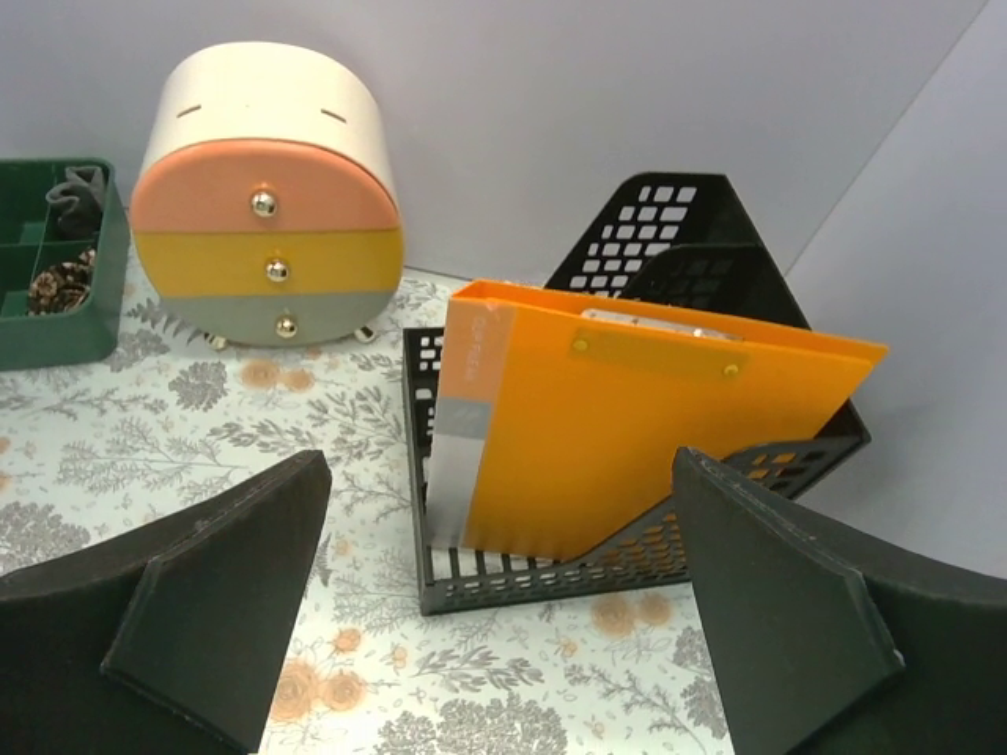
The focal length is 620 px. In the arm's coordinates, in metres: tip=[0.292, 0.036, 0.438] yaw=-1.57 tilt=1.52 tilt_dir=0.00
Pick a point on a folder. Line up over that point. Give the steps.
Folder: at (571, 394)
Going straight down, the gripper lands at: (429, 728)
Gap right in the image ≈ 0.061 m
Gap up in the image ≈ 0.136 m
Image right, in the arm's axes = (cos(yaw), sin(yaw)) = (cos(-1.57), sin(-1.57)) = (0.001, -1.000)
Image up, in the arm's axes = (-sin(yaw), cos(yaw)) = (1.000, 0.001)
Move = gap right × image right + gap up × image up = 0.061 × (0.001, -1.000) + 0.136 × (1.000, 0.001) = (0.136, -0.061) m
Target = tip + move = (0.292, 0.036) + (0.136, -0.061) = (0.428, -0.025) m
Length of the move = √(0.136² + (-0.061)²) = 0.149 m
Lined up before the move (within 0.02 m)? 0.149 ≥ 0.02, so no
